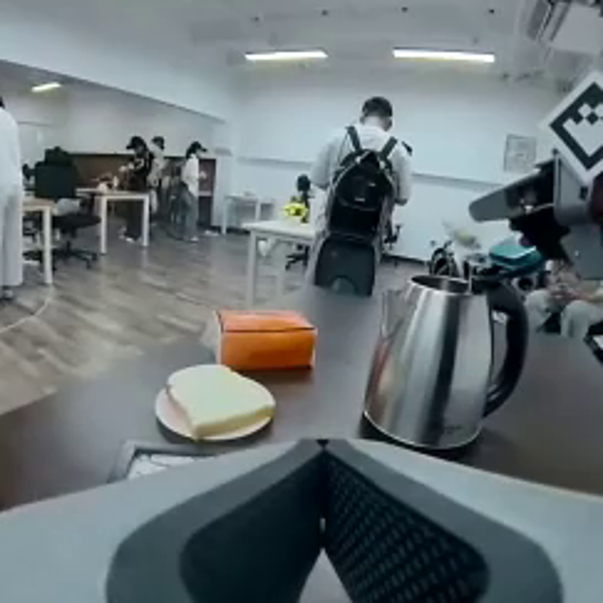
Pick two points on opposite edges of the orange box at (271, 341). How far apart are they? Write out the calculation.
True size ~ 16.7 cm
Edges: (207, 341), (313, 341)
Size in the image = 313 - 207 = 106 px
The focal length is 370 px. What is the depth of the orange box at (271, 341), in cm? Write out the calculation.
Depth = focal length * true size / size in the image = 370 * 16.7 / 106 = 58.3 cm
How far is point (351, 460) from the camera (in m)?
0.091
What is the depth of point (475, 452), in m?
0.410
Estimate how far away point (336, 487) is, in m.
0.093
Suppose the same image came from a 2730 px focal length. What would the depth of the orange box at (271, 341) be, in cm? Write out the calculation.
Depth = focal length * true size / size in the image = 2730 * 16.7 / 106 = 430.1 cm
